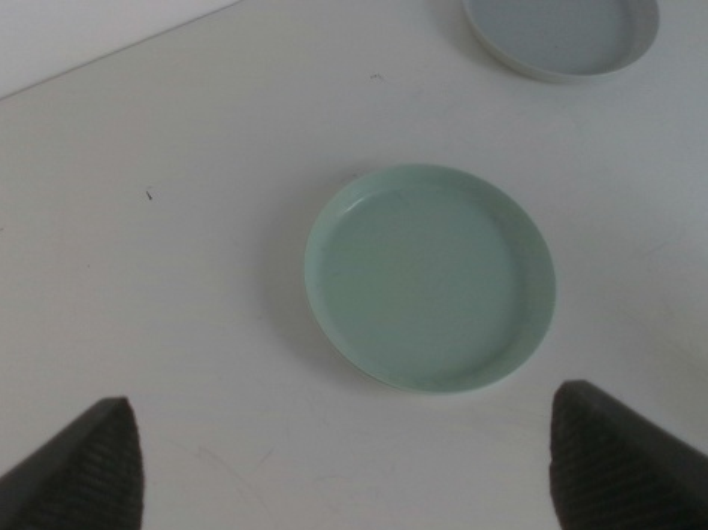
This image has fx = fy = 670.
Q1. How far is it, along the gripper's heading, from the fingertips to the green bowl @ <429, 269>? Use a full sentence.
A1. The remaining forward travel before the fingers are even with the green bowl @ <429, 269> is 39.2cm.

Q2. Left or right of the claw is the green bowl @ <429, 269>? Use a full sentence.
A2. Relative to the gripper, the green bowl @ <429, 269> is on the right.

